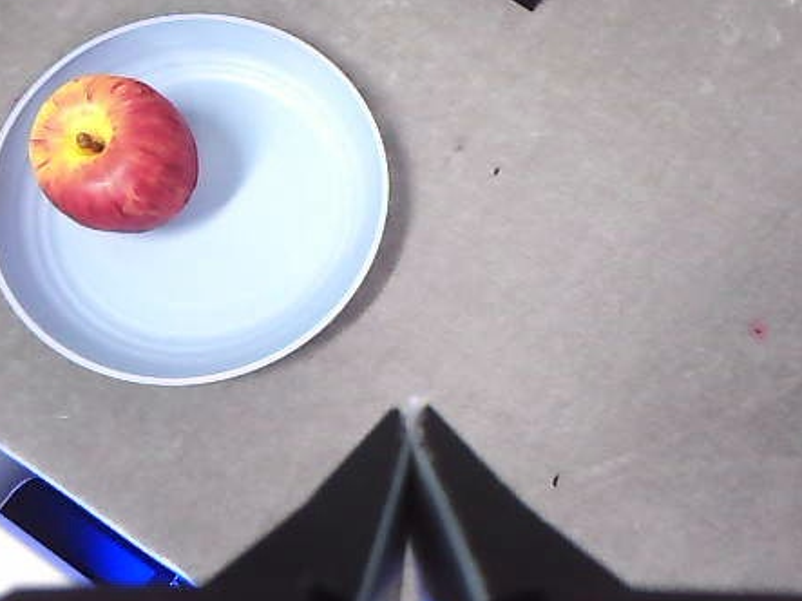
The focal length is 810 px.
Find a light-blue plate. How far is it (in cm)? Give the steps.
Location: (201, 299)
Edge pixels: (185, 15), (185, 382)
Span in pixels = 382 - 15 = 367 px
Real span ≈ 18.9 cm
Depth = focal length · real span / span in pixels = 810 · 18.9 / 367 = 41.7 cm
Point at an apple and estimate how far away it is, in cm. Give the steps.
Location: (113, 145)
Edge pixels: (114, 76), (114, 230)
Span in pixels = 230 - 76 = 154 px
Real span ≈ 7.0 cm
Depth = focal length · real span / span in pixels = 810 · 7.0 / 154 = 36.8 cm
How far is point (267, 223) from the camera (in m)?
0.422
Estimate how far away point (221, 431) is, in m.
0.399
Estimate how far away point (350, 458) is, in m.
0.107
